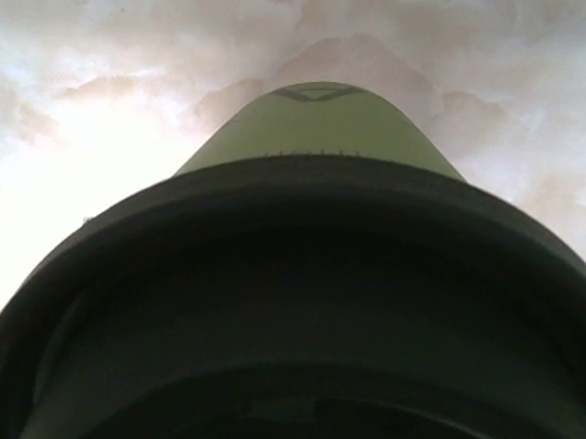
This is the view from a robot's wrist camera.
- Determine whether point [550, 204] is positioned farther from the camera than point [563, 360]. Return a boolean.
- true
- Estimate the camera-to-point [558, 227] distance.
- 17.0 cm
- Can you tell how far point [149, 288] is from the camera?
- 6.1 cm
